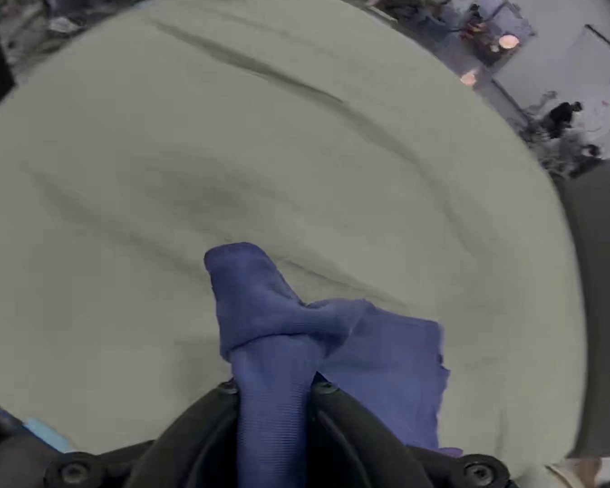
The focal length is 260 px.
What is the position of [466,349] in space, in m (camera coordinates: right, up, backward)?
(0.250, -0.153, -0.325)

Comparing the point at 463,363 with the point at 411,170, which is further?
the point at 411,170

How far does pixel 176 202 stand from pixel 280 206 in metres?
0.113

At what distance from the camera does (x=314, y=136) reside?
35.1 centimetres

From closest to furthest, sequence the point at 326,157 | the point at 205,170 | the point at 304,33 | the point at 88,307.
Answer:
the point at 88,307
the point at 205,170
the point at 326,157
the point at 304,33

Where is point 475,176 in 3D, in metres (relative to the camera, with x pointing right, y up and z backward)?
(0.404, 0.161, -0.519)

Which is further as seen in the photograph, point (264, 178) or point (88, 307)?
point (264, 178)

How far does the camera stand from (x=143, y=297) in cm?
20.0

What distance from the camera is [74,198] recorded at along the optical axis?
199mm

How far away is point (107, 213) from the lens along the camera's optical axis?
21.0 cm

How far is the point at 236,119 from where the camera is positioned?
31.2cm

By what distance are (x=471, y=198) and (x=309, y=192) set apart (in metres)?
0.383

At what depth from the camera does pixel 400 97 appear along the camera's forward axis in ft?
1.712

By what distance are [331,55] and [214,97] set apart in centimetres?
33.7

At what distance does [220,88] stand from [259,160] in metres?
0.149

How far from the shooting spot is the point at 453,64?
3.181m

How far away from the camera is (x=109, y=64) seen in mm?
274

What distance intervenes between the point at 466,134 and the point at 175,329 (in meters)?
0.806

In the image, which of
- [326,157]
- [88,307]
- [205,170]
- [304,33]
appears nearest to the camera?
[88,307]

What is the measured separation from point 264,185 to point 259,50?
1.053 ft

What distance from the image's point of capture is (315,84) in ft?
1.341

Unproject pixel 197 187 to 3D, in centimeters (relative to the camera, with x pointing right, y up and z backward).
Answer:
(-11.4, 6.2, -25.7)

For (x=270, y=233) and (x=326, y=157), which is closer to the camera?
(x=270, y=233)
